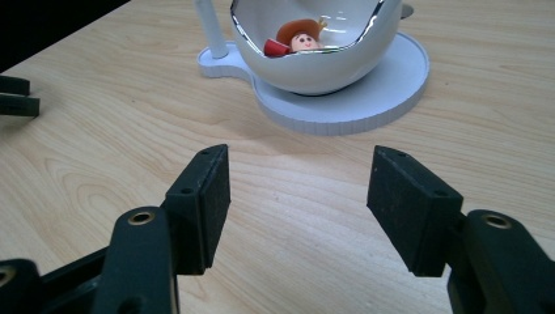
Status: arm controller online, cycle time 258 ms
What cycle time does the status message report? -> The reported cycle time is 258 ms.
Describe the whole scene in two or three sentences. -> Two black gripper fingers reach in over a light wood-grain tabletop. Beyond them, a shiny white bowl-shaped container with a silvery rim sits on a pale round base with a post at its side. A small toy figure with a brown hat is visible inside the container.
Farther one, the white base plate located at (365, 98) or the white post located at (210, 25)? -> the white post
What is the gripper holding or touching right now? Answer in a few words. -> Nothing, it's empty.
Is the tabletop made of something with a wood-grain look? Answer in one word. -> Yes
